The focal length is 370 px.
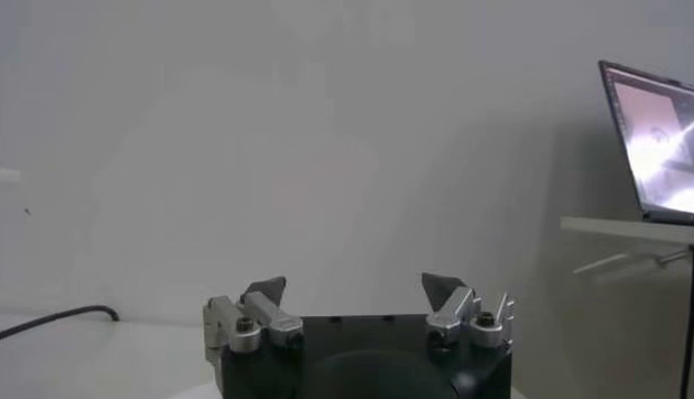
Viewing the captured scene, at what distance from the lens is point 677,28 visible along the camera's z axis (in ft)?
2.143

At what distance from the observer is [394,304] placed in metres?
0.567

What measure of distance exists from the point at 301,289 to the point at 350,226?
11.7 cm

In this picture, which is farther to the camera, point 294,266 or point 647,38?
point 647,38

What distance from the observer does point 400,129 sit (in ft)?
1.836

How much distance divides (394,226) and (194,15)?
409mm

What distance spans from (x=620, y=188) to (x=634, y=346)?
281 mm

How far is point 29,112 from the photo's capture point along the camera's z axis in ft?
1.557

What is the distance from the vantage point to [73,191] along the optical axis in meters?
0.485

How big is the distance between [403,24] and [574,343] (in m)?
0.600

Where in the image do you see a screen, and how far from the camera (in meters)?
[658, 142], 0.527 meters

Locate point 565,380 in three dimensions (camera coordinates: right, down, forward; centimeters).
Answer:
(37.6, 31.1, 62.6)

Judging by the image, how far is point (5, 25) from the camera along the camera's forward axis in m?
0.466

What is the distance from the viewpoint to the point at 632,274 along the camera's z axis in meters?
0.454

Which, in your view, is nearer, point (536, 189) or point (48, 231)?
point (48, 231)

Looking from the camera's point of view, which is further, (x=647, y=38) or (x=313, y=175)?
(x=647, y=38)

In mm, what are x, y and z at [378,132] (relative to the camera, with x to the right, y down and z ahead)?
(47, -99, 554)

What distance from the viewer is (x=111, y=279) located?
0.495m
